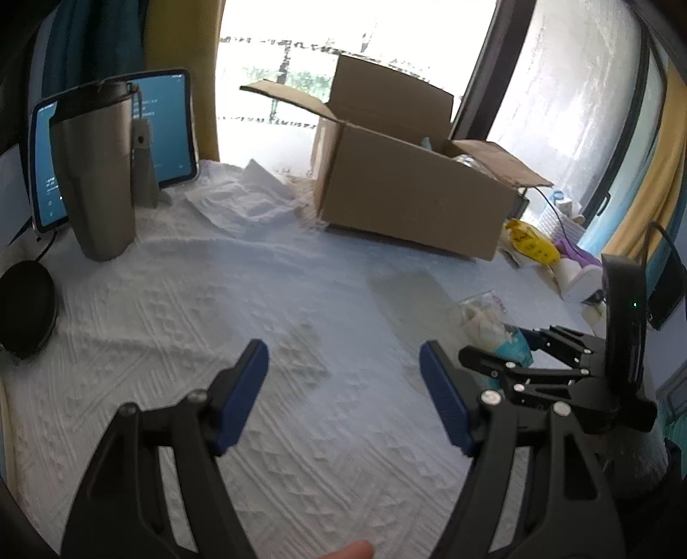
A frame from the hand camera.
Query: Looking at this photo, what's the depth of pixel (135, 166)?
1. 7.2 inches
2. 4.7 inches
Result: 1. 7.2 inches
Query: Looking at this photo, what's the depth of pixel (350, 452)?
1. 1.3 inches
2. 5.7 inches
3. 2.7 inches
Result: 2. 5.7 inches
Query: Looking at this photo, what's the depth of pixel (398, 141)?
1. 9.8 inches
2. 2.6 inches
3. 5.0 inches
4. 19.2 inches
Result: 1. 9.8 inches
